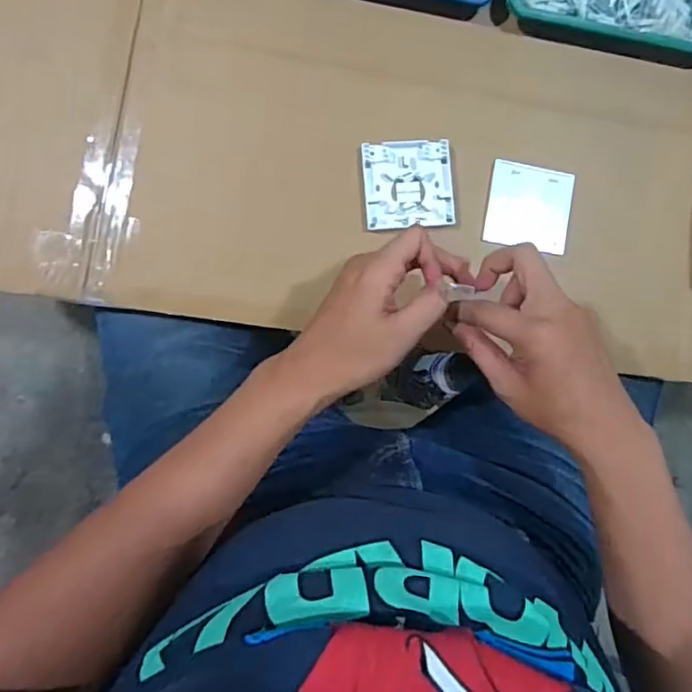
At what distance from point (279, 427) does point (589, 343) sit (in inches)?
8.47

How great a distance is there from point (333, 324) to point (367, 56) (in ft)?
1.082

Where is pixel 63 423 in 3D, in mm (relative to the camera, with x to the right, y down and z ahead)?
(-582, 143, 1353)

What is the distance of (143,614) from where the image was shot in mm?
390

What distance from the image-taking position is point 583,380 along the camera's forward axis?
0.350 meters

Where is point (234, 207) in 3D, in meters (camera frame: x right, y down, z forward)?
(-0.110, -0.148, 0.583)

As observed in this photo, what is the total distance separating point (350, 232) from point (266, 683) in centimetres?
43.7

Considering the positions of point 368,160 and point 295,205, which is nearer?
point 368,160

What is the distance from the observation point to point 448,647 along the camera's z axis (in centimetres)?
27.8

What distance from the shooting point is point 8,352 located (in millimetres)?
1317

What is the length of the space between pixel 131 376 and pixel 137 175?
0.196m

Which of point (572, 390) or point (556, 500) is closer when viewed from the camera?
point (572, 390)

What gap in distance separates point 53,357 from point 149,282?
33.49 inches

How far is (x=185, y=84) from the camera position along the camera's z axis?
0.549m

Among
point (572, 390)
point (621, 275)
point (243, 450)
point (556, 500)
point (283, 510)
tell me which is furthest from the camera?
point (621, 275)

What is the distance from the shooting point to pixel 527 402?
1.194 feet

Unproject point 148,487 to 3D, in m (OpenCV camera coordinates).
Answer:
(-0.121, 0.085, 0.403)

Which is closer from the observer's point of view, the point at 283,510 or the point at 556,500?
the point at 283,510

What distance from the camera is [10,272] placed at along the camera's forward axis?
56.9cm

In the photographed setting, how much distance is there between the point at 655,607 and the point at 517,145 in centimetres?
44.6

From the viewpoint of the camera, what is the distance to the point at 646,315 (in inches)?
21.87

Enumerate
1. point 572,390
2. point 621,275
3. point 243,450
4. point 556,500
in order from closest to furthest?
1. point 572,390
2. point 243,450
3. point 556,500
4. point 621,275

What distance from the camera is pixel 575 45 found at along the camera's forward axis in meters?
0.528
